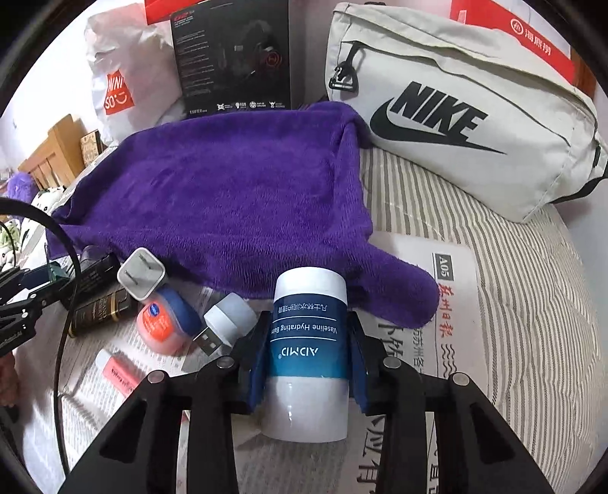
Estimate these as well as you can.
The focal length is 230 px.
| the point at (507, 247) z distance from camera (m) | 0.161 |
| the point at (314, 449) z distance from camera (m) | 0.084 |
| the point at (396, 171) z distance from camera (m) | 0.219 |
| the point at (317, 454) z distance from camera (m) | 0.082 |
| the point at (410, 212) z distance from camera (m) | 0.182 |
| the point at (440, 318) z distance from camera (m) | 0.121 |
